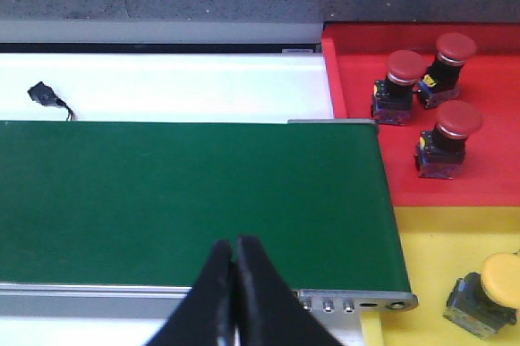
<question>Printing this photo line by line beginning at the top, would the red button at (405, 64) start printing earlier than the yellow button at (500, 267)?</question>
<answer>yes</answer>
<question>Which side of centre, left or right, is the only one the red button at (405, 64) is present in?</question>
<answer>right</answer>
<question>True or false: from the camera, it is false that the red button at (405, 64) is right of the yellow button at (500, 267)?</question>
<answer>true</answer>
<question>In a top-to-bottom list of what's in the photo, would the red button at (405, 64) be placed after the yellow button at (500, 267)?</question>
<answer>no</answer>
